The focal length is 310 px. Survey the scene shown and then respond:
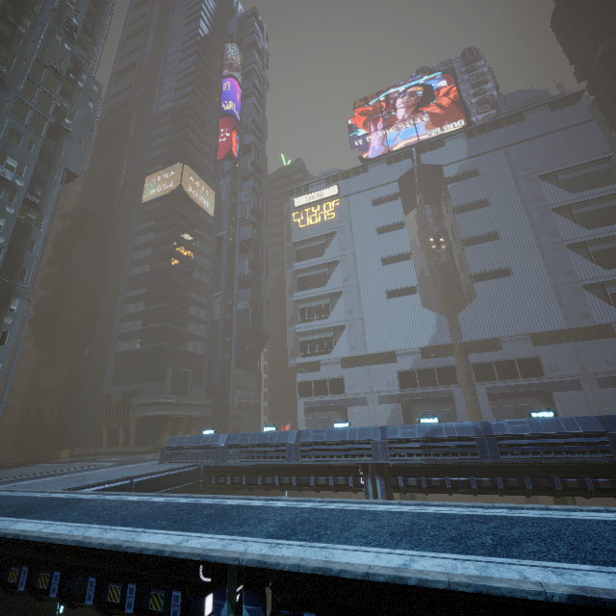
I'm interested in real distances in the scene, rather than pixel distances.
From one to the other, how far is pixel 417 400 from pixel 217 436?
29.1 m

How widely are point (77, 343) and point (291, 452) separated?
37.4m

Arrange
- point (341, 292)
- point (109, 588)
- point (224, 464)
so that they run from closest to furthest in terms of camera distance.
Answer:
point (109, 588)
point (224, 464)
point (341, 292)

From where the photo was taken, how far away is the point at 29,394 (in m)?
43.4

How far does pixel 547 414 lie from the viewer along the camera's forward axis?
18.0 meters

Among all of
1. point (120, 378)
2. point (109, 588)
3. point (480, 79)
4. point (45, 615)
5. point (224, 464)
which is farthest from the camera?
point (480, 79)

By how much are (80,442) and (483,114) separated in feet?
344

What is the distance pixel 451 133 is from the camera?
53.2 meters

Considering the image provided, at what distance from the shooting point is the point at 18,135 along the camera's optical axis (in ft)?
94.2

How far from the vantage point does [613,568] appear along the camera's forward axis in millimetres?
4840

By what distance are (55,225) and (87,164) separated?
39745mm

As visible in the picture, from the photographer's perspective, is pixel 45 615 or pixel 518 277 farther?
pixel 518 277

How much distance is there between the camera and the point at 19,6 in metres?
32.2

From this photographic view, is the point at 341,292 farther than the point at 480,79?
No

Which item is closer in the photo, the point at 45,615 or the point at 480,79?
the point at 45,615

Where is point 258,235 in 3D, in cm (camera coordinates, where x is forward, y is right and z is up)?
(5978, -962, 1410)

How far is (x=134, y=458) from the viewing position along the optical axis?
104ft

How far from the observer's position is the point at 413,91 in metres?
59.8

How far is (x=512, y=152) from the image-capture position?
1916 inches

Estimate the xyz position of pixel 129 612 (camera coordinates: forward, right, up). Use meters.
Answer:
(7.02, -4.07, -6.95)

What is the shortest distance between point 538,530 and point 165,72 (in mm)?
86792

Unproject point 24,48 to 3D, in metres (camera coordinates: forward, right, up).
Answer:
(31.89, -29.35, 26.86)

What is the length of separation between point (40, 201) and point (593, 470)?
47747 millimetres
